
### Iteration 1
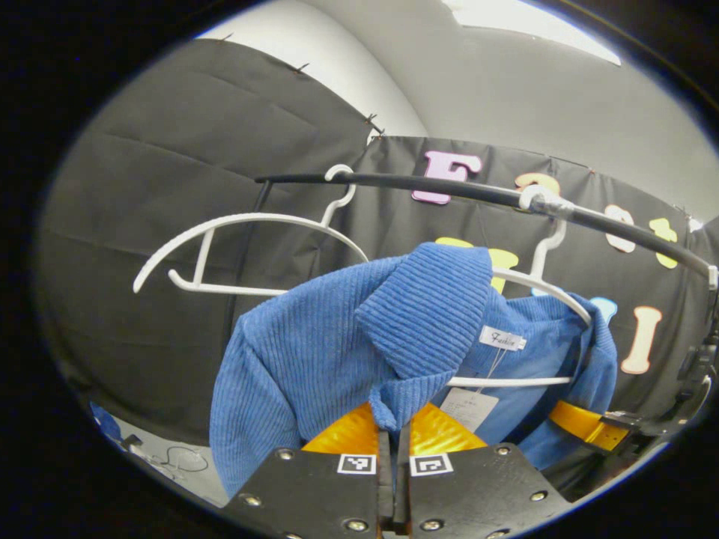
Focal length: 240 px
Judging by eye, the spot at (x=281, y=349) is 0.135 m from the camera.

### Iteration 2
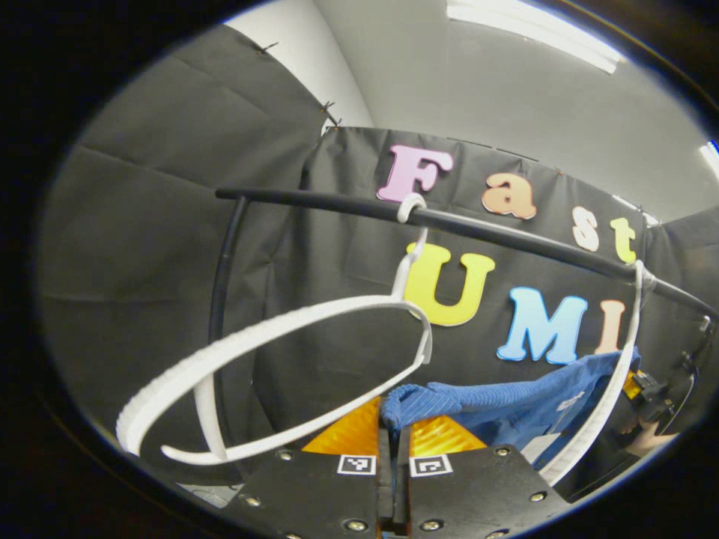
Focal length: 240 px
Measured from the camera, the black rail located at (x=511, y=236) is 0.167 m away.
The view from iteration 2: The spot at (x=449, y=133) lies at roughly 2.232 m from the camera.
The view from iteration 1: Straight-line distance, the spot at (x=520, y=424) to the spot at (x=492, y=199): 0.276 m.
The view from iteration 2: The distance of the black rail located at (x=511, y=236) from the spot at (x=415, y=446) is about 0.183 m.
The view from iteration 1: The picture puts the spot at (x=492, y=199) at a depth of 0.196 m.
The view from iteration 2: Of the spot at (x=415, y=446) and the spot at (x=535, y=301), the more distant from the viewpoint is the spot at (x=535, y=301).
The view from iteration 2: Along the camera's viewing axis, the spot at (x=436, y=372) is 0.746 m out.
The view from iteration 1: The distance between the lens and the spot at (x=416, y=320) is 0.106 m.
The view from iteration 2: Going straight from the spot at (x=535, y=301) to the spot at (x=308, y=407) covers 1.005 m.
